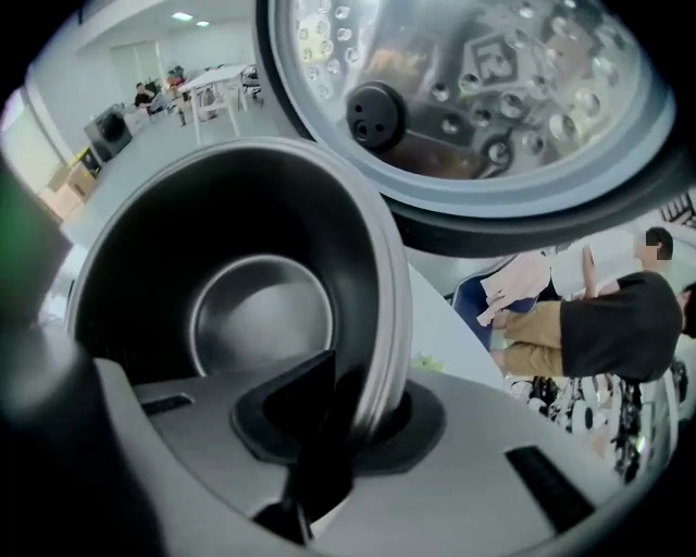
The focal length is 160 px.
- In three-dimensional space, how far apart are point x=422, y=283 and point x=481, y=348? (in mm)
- 271 millimeters
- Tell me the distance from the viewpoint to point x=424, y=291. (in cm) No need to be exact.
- 40 centimeters
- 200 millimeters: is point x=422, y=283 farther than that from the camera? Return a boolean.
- true
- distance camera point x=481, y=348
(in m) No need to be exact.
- 0.37 meters
